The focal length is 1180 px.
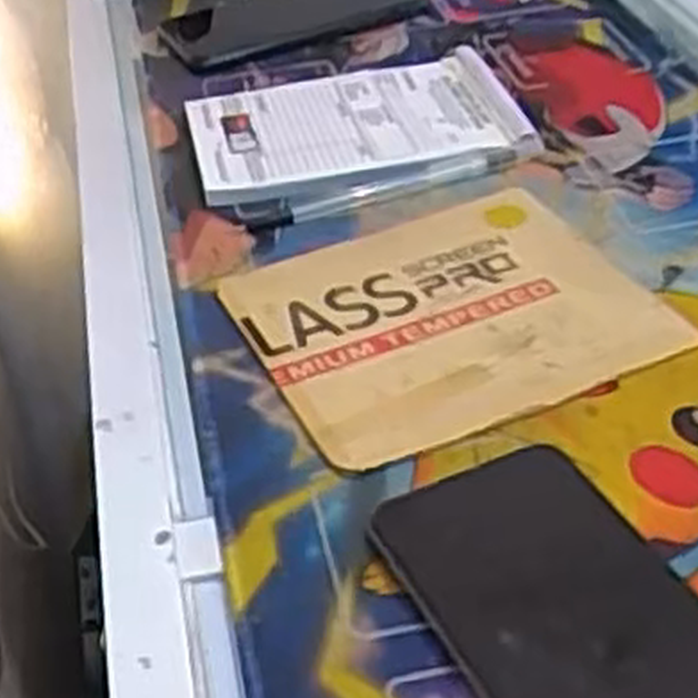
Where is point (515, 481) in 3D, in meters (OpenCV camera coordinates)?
(0.056, 0.045, 0.404)

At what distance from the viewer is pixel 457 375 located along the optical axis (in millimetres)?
453

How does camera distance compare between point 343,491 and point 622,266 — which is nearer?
point 343,491

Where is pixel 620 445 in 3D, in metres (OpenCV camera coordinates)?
(0.096, 0.034, 0.424)

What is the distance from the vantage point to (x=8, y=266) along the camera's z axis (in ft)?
4.338

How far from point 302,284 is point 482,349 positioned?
8.9cm

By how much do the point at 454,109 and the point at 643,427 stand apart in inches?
9.63

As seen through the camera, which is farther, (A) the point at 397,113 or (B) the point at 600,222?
(A) the point at 397,113

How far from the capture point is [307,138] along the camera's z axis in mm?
596

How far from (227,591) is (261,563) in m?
0.014

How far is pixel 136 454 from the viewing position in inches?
17.34

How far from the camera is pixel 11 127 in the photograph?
1.227 m

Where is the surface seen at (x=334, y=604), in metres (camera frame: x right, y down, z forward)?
(-0.005, 0.080, 0.376)

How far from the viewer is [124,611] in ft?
1.246

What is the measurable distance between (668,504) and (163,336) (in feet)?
0.709

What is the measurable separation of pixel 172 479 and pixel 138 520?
0.89 inches

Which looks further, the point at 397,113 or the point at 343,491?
the point at 397,113

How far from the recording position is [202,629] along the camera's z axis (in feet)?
1.237

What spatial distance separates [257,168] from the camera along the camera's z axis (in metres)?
0.578

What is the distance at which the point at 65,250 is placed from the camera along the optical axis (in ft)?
4.173

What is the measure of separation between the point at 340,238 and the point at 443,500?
0.571 ft

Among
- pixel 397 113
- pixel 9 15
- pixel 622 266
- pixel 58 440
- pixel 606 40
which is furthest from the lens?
pixel 58 440

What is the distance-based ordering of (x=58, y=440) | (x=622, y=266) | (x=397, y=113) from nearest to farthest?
(x=622, y=266)
(x=397, y=113)
(x=58, y=440)
